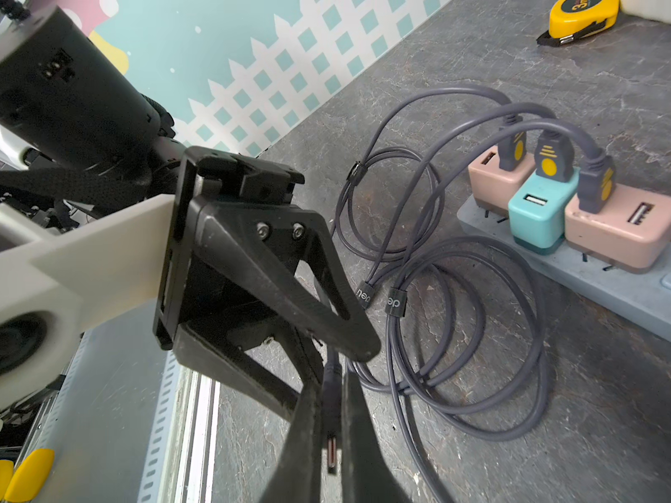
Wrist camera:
The power strip @ [625, 300] is at a depth of 17.3 centimetres.
Relative to point [340, 307], point [411, 77] is further back by 33.3 centimetres.
In this photo, of point [513, 86] and point [150, 224], the more distant one is point [513, 86].
Seen from the camera, point [574, 71] lies at a depth of 29.5 centimetres.
Point [595, 318] appears at a camera distance of 19.7 centimetres.
The estimated depth of point [14, 241] from the camera is 8.0 centimetres.
